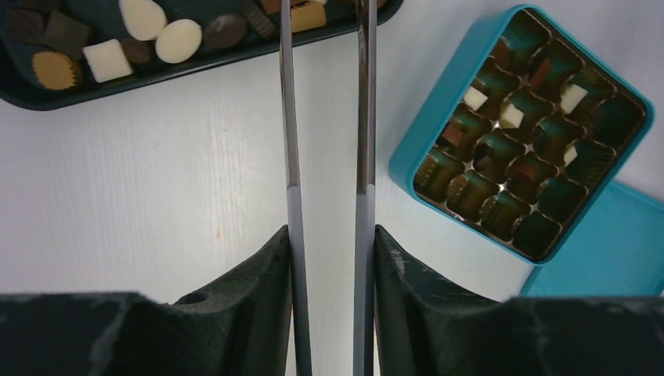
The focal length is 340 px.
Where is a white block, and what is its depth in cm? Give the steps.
Position in the image: (104, 55)
Edge pixels: (90, 66), (123, 55)
Size in the image = √((123 − 90)² + (66 − 55)²) = 35 px
Physical size ≈ 2.7 cm
Depth = focal length × physical size ÷ size in the image = 340 × 2.7 ÷ 35 = 26.2 cm
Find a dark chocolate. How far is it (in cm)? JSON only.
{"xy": [23, 23], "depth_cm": 25.2}
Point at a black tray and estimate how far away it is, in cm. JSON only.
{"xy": [19, 51], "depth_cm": 26.9}
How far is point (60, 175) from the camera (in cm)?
30.0
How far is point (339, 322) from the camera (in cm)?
38.5
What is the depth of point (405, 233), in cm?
36.5
